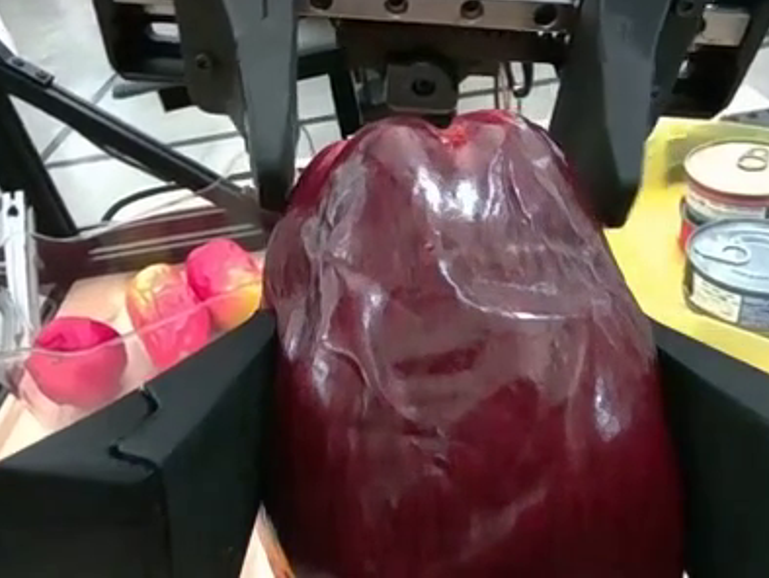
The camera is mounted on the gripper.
Q1. Where the fruit at (75, 364) currently is, that's where the red apple at (223, 268) should go; what's the move in the camera's left/right, up/down and forward/back directions? [m]
A1. left: 0.077 m, down: 0.060 m, back: 0.091 m

Q2. Determine if the fruit at (75, 364) sits right or left of the dark red pomegranate in the picture.
A2. left

Q3. Benchmarked against the fruit at (75, 364), is the dark red pomegranate farther or closer from the viewer's standpoint?
A3. closer

Q4. Is the fruit at (75, 364) narrow enough to fit between the fingers when they open to 0.1 m?
A4. yes

